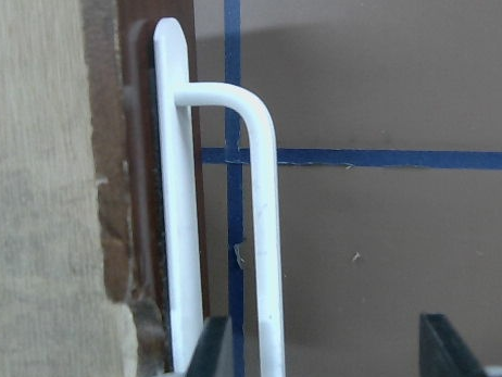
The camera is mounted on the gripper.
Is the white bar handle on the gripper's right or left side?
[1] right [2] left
[2] left
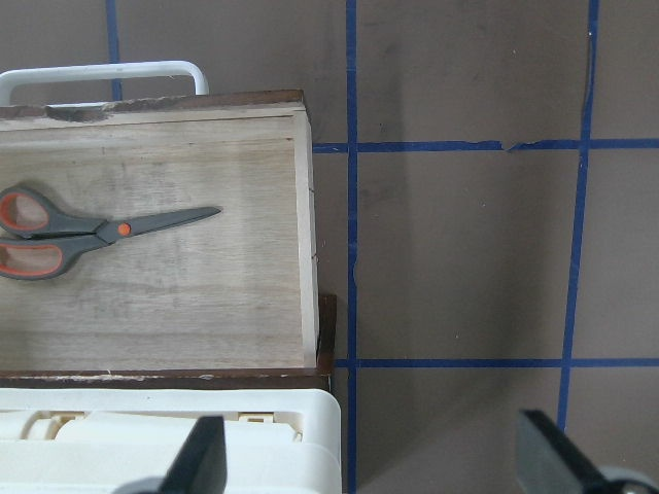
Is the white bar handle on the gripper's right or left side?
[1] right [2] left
[2] left
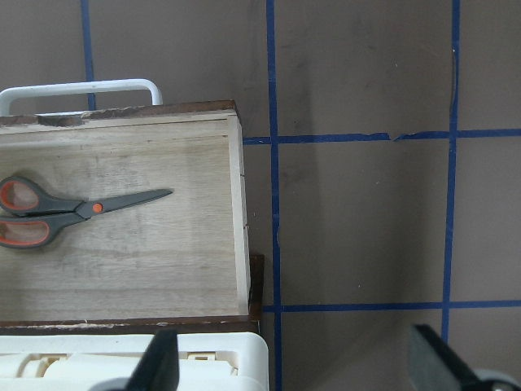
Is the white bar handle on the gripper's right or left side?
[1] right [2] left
[2] left
